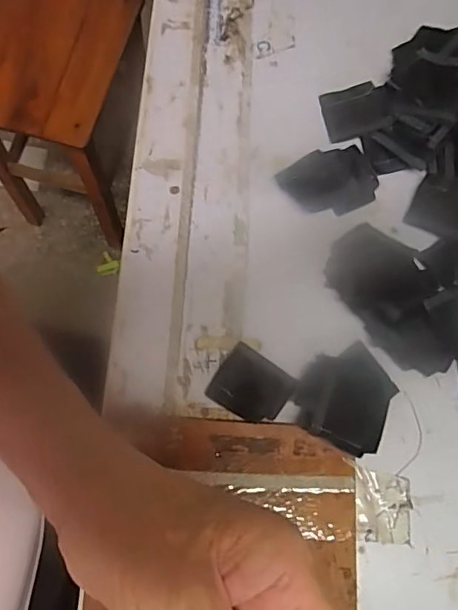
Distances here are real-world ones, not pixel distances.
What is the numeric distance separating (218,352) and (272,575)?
22.9 cm

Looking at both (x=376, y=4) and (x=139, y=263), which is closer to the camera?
(x=139, y=263)

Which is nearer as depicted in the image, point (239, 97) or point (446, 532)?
point (446, 532)

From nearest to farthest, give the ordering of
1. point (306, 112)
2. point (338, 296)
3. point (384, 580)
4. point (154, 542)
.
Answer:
1. point (154, 542)
2. point (384, 580)
3. point (338, 296)
4. point (306, 112)

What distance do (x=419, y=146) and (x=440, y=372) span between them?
0.613 feet

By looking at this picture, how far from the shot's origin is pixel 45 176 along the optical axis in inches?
38.07

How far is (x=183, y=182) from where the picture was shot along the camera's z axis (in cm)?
41.9

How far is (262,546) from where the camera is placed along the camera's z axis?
15.7 centimetres

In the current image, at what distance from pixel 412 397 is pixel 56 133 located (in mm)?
658

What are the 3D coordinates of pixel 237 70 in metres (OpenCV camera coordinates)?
(0.007, -0.212, 0.458)

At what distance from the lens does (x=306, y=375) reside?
372 mm

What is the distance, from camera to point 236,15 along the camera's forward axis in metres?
0.474

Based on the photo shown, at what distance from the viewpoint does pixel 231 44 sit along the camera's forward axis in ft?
1.518

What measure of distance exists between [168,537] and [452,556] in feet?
0.934

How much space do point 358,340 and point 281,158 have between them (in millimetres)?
165

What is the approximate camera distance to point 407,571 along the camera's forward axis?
345 millimetres

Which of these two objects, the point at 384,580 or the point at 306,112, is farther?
the point at 306,112

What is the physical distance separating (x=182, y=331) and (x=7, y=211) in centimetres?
104.0

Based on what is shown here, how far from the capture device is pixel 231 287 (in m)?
0.398

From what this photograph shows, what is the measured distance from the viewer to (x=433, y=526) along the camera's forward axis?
1.161ft

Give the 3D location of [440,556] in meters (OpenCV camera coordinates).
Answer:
(0.146, 0.175, 0.349)

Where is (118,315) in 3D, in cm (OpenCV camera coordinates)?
(-8.6, 0.8, 38.0)

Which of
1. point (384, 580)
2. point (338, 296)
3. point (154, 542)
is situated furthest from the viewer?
point (338, 296)
